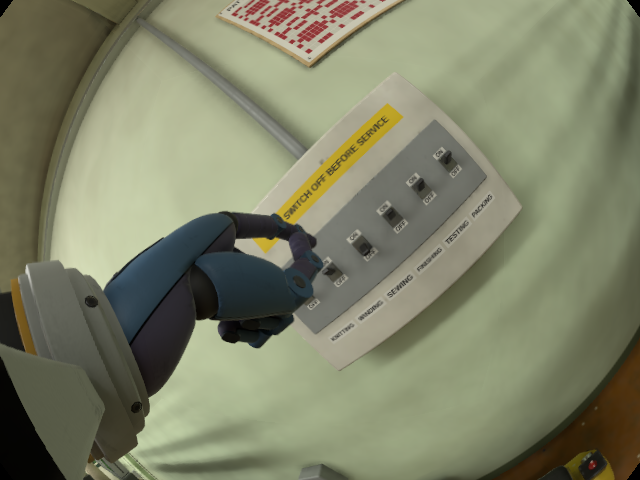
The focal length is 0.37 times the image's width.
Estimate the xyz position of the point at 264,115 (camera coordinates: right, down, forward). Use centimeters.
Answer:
(-12.2, -27.4, 45.7)

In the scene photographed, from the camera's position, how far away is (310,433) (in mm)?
583

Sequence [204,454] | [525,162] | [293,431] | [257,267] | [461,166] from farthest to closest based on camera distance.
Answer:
1. [204,454]
2. [293,431]
3. [525,162]
4. [461,166]
5. [257,267]

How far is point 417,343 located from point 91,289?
0.58 meters

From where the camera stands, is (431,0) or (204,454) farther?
(204,454)

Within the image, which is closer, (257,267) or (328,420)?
(257,267)

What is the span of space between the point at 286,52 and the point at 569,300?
1.03 m

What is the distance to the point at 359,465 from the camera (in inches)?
22.31

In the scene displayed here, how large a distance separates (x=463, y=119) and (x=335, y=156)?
0.32 metres

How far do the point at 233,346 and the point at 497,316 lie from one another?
0.71m

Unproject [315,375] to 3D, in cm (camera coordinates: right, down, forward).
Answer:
(-1.2, 35.8, 54.9)

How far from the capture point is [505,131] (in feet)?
1.27

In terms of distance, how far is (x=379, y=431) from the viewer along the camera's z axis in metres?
0.53

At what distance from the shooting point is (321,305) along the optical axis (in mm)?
422

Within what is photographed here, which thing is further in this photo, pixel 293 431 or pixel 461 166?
pixel 293 431

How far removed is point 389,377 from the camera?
50.8 cm

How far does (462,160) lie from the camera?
34.0 centimetres

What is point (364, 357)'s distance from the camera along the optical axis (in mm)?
516

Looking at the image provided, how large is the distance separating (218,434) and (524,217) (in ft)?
4.26

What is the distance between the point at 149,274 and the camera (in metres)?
0.06

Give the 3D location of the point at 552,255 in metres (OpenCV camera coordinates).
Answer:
(0.588, 0.039, 0.385)

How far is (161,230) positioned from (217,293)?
27.45 inches

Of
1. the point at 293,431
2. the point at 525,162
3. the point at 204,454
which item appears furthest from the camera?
the point at 204,454
